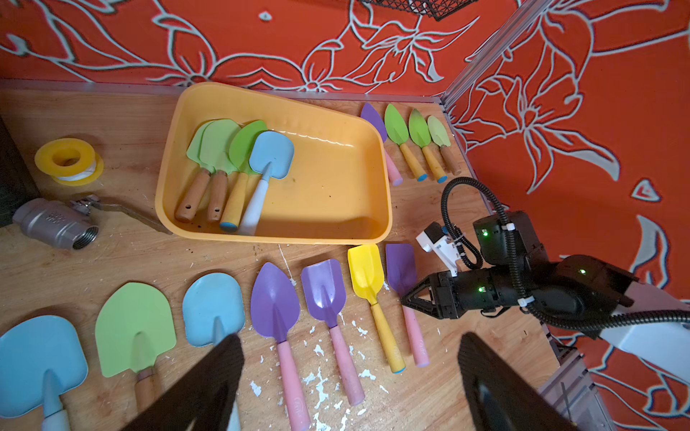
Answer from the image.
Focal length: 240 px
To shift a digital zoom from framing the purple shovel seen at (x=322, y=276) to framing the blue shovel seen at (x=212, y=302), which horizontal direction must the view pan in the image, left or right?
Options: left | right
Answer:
left
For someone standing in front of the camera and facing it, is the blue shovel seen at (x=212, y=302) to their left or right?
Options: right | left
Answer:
right
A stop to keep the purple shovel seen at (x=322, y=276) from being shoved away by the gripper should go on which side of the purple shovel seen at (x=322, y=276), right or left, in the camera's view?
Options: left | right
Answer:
left
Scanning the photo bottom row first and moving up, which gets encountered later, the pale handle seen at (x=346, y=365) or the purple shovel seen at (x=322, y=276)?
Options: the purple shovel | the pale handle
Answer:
the purple shovel
